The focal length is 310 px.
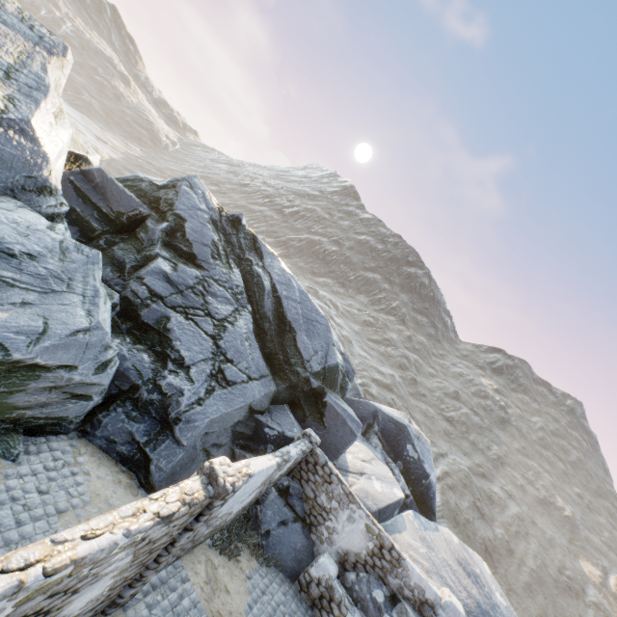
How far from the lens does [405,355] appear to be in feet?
204

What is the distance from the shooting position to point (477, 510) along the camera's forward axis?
35312mm

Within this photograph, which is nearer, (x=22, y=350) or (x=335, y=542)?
(x=22, y=350)

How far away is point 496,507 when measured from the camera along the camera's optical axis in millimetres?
39094

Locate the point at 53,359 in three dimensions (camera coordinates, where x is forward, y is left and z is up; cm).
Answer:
(607, 502, -100)

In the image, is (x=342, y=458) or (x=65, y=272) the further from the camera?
(x=342, y=458)

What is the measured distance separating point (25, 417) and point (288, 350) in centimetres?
898

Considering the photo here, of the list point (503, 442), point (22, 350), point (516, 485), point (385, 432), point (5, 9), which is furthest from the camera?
point (503, 442)

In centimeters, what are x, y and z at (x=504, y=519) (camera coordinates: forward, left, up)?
(3769, -2397, -2573)

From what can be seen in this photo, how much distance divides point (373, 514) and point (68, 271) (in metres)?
13.3

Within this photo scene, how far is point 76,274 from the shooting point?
771 cm

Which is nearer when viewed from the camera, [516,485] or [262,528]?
[262,528]

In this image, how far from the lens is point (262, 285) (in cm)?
1430

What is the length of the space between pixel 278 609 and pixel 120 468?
5833 millimetres

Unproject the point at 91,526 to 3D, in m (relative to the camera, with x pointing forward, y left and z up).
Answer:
(3.71, 2.62, -2.63)

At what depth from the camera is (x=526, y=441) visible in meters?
68.3

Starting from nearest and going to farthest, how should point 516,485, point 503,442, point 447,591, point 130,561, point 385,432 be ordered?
point 130,561, point 447,591, point 385,432, point 516,485, point 503,442

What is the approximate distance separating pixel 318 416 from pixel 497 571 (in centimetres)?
3183

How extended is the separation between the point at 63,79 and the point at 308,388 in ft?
49.9

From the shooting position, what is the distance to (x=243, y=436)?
11.7 m

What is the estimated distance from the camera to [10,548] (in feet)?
17.6

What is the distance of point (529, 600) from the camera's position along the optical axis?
29.7 metres

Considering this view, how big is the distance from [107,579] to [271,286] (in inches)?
450
